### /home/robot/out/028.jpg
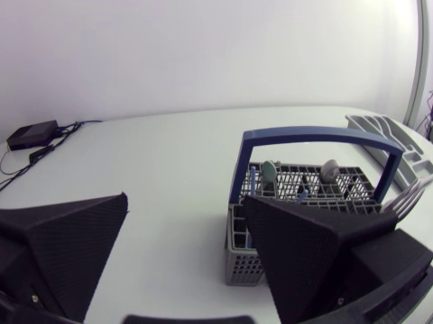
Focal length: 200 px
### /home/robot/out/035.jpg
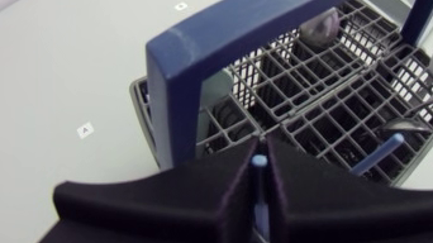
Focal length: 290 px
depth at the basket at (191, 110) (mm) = 81
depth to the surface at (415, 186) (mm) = 253
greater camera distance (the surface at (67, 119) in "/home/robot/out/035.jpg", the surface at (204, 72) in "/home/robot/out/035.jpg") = surface at (67, 119) in "/home/robot/out/035.jpg"
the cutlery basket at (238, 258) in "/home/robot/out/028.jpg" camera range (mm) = 202
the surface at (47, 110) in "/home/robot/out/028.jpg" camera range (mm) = 619
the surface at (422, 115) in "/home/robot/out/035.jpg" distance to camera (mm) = 169
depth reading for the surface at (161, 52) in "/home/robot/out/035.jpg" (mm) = 73
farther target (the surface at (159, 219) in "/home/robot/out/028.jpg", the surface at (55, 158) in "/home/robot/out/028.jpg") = surface at (55, 158) in "/home/robot/out/028.jpg"
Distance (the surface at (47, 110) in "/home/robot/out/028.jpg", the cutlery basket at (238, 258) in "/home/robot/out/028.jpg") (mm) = 895
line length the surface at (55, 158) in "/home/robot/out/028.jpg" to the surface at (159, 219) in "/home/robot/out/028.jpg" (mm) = 445
